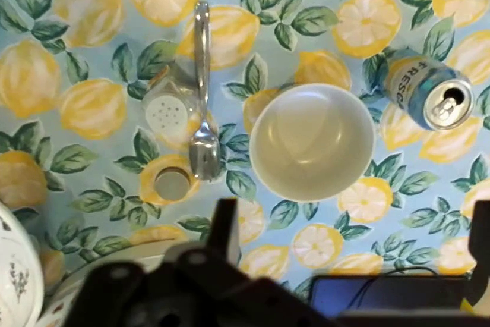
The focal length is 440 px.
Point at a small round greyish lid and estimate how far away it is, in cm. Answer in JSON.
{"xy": [172, 184], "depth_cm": 54.6}
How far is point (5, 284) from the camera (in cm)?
55.5
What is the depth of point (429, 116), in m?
0.434
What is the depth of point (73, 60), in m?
0.475
